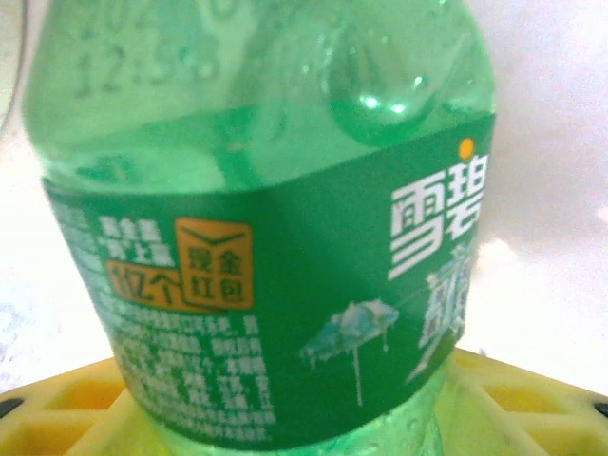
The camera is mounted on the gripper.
How far is pixel (538, 361) from where the picture was taken, in cm? Roughly is fine. Reply in plain English.
12 centimetres, roughly.

How far do you reckon pixel (559, 287) is from pixel (14, 143), in cm? Roughly is fine. Reply in plain English.
Roughly 18 centimetres in a straight line.

Which sits in front relative to the camera, pixel (510, 311) or pixel (20, 201)? Reply in plain English.
Pixel (510, 311), I think.

Which is closest to the camera between pixel (113, 79) and pixel (462, 363)? Reply in plain English.
Pixel (462, 363) is closer.

Is pixel (14, 143) less than 8 centimetres from the camera? (Y/N)
N.

